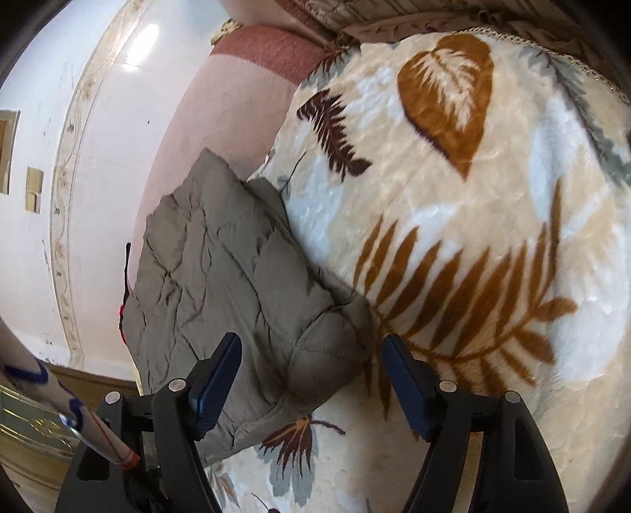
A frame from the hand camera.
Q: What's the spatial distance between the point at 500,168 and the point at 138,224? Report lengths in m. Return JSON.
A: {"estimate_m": 0.659}
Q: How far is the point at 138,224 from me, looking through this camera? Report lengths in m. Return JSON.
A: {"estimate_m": 0.478}
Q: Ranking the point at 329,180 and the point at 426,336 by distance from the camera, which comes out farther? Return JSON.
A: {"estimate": "point at 329,180"}
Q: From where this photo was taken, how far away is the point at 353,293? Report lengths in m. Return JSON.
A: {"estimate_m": 0.170}
